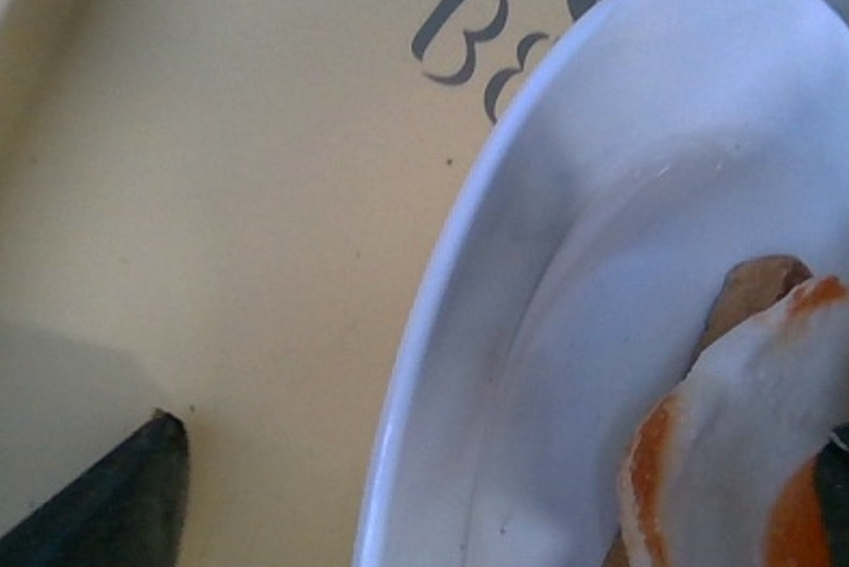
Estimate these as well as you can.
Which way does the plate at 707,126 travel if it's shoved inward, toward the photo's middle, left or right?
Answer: left
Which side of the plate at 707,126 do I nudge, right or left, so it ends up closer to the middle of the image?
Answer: right
